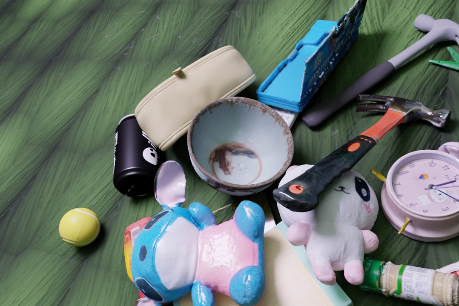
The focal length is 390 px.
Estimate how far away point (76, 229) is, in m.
0.634
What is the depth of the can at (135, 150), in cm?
71.5
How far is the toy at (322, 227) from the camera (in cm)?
50.2
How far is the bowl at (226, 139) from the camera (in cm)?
60.8
